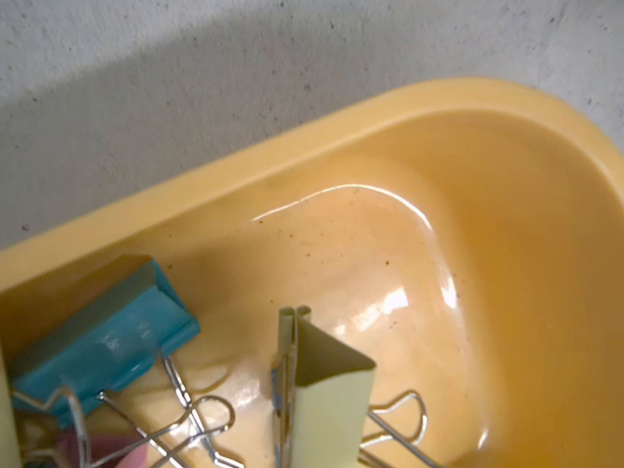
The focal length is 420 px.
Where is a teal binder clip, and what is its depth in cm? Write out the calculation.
Position in the image: (137, 323)
Edge pixels: (75, 314), (127, 384)
Span in the image = √((127 − 75)² + (384 − 314)²) = 87 px
Physical span ≈ 2.5 cm
Distance = focal length × physical span ÷ span in the image = 420 × 2.5 ÷ 87 = 12.1 cm
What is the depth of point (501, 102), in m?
0.076
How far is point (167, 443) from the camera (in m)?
0.141
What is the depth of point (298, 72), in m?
0.131
